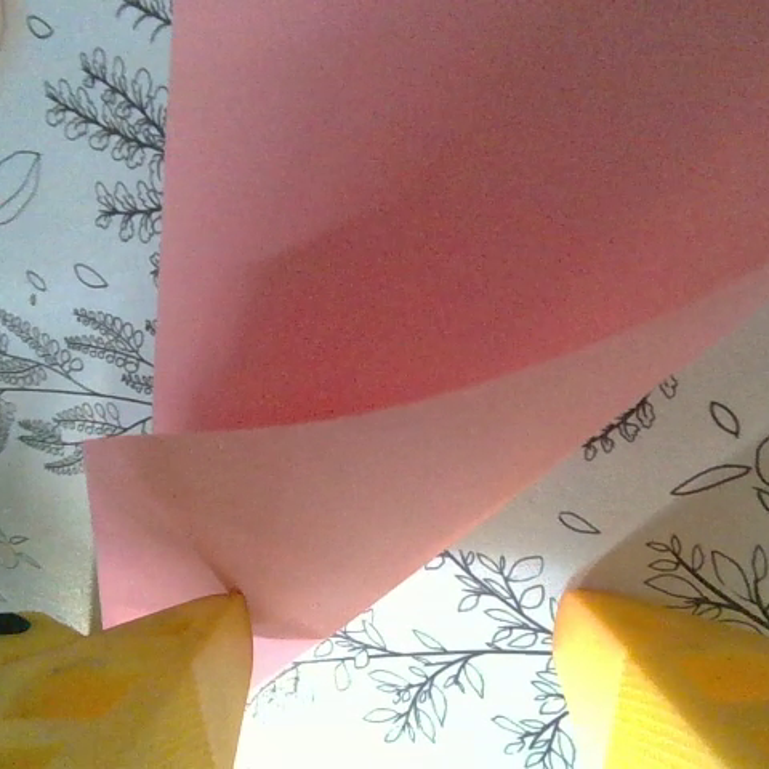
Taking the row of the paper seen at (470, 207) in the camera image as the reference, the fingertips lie below it.
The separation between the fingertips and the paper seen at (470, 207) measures 6.0 cm.
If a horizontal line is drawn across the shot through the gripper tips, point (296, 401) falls above it.
